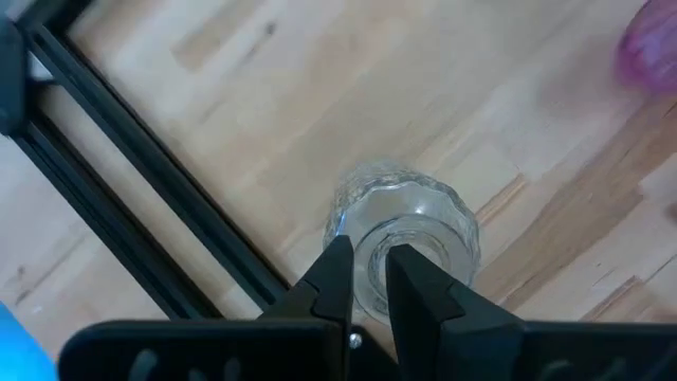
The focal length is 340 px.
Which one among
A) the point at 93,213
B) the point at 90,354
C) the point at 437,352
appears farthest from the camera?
the point at 93,213

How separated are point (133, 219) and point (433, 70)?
0.801 feet

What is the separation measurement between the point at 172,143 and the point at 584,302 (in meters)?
0.315

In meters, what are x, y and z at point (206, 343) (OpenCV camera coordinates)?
(-0.013, 0.015, 0.034)

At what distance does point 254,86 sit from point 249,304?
15.8cm

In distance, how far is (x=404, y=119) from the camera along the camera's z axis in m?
0.240

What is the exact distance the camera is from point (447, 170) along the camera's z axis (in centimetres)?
23.4

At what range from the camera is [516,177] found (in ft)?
0.754

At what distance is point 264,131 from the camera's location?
251 millimetres

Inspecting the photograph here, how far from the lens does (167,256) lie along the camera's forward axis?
0.829ft

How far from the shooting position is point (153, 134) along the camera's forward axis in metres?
0.260

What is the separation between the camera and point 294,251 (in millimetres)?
249

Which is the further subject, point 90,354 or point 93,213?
point 93,213

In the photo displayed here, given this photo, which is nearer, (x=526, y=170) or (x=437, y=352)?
(x=437, y=352)

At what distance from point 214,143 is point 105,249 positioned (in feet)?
0.376

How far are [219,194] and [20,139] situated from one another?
152 mm

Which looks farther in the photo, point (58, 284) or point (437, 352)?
point (58, 284)

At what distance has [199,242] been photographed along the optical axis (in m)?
0.252

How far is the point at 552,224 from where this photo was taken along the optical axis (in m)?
0.228

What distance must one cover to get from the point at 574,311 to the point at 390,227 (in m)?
0.198

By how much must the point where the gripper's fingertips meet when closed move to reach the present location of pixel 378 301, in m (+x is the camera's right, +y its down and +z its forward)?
(0.002, 0.016, 0.003)

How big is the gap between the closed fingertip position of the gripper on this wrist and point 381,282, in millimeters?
10

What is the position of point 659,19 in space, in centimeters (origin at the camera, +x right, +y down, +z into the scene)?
(18.9, -10.3, 20.1)

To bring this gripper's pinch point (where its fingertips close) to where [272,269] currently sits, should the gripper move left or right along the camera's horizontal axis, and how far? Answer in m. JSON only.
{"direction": "left", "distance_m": 0.060}

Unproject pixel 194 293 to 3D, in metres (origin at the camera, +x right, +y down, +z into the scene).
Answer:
(-0.106, 0.073, 0.247)

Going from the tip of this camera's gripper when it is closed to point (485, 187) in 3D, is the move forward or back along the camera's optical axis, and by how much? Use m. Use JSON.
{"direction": "forward", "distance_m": 0.123}

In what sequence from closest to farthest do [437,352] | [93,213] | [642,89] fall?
[437,352], [642,89], [93,213]
